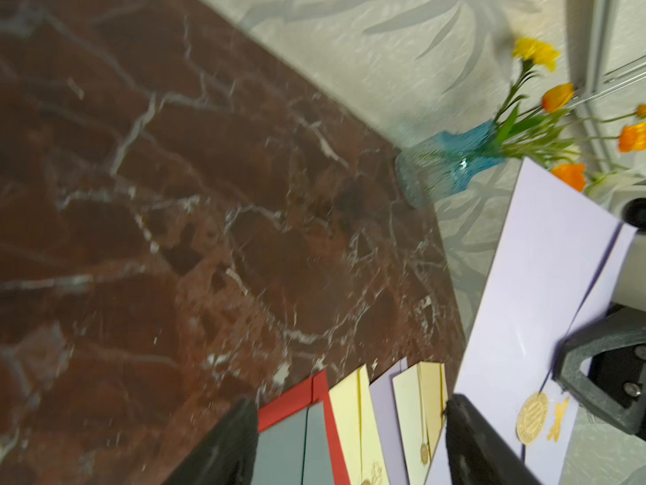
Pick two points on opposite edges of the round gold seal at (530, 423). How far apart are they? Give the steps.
Real span ≈ 2.5 cm
Endpoints: (525, 444), (538, 393)
Apparent span = √((538 − 525)² + (444 − 393)²) = 53 px
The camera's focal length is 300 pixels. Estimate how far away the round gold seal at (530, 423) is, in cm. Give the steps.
Depth = focal length × real span ÷ apparent span = 300 × 2.5 ÷ 53 = 14.2 cm
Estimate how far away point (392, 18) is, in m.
0.435
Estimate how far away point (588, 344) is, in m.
0.155
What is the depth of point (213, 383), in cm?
22.6
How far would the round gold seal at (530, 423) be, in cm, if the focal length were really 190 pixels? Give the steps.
Depth = focal length × real span ÷ apparent span = 190 × 2.5 ÷ 53 = 9.0 cm
